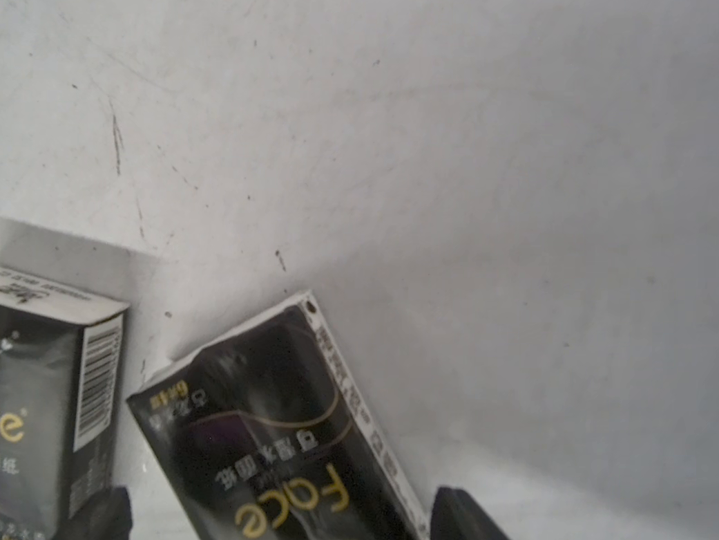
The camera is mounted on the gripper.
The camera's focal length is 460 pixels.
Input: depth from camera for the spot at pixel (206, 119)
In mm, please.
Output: 106 millimetres
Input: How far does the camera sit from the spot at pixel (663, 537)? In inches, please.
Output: 4.6 inches
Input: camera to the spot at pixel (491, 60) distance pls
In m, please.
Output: 0.101 metres
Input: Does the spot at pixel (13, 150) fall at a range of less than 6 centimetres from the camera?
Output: no
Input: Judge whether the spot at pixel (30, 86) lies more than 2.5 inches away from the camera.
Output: yes
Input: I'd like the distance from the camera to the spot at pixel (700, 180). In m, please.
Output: 0.103 metres
